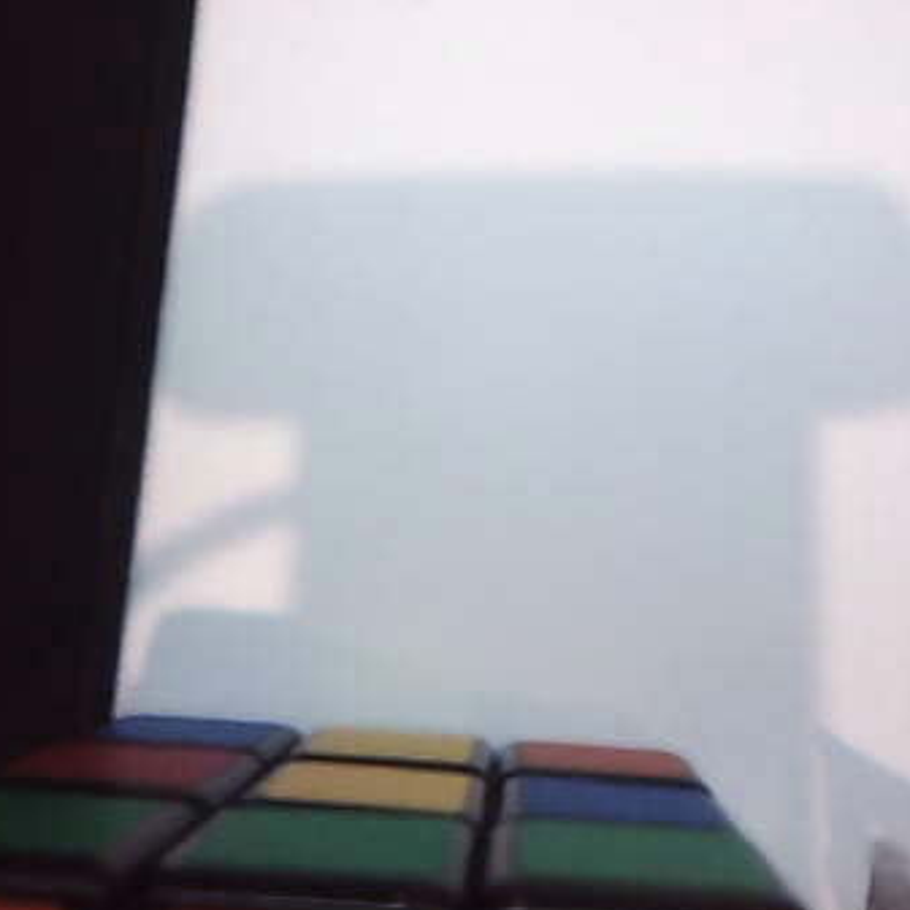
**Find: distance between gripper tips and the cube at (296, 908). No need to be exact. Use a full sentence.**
The cube at (296, 908) lies roughly 3cm from the fingertips.

